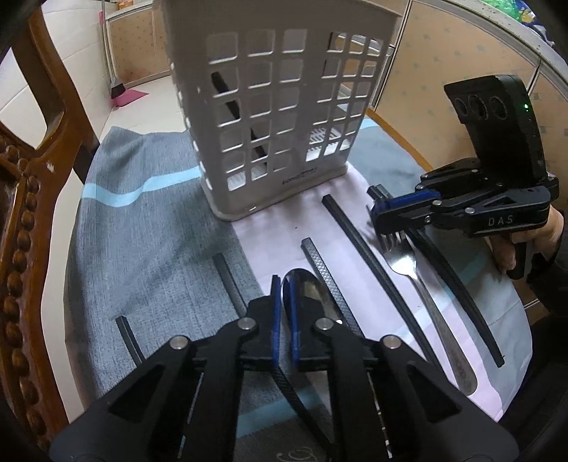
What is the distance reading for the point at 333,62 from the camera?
9.9 centimetres

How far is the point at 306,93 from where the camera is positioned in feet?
0.35

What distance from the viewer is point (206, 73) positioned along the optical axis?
0.07m

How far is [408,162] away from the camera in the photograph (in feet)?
0.70

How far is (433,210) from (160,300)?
0.20 m

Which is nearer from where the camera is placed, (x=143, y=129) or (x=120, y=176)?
(x=120, y=176)

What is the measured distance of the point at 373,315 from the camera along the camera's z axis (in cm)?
13.0

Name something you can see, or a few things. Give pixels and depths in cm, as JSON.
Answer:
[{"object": "grey towel", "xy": [149, 220], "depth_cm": 15.4}]

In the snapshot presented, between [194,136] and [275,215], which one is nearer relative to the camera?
[194,136]

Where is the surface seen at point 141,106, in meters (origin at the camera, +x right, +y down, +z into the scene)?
(-0.947, -0.781, 1.052)

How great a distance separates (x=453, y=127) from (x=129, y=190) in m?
0.68

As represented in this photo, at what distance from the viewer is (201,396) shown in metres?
0.04

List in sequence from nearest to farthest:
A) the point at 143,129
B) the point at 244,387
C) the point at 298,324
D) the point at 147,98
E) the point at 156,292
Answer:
the point at 298,324 → the point at 244,387 → the point at 156,292 → the point at 143,129 → the point at 147,98

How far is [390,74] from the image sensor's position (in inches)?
19.85

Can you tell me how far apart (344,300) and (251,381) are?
8.0cm

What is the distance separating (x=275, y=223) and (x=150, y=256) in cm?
9.9

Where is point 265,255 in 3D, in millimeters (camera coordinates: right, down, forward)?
(-13, 21, 151)

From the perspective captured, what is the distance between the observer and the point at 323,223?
0.17 m
